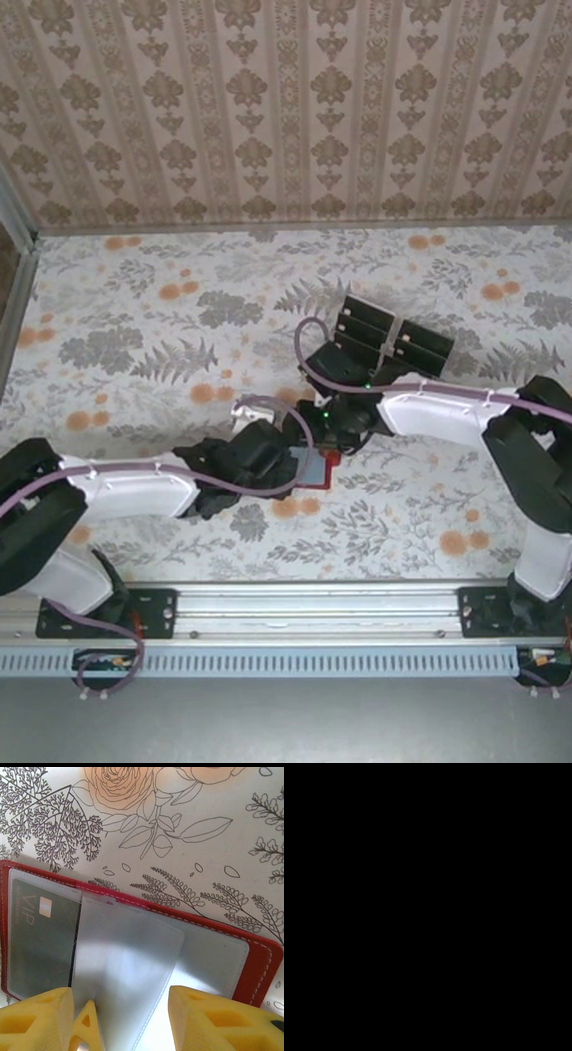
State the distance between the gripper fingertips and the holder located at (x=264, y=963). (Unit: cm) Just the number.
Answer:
6.1
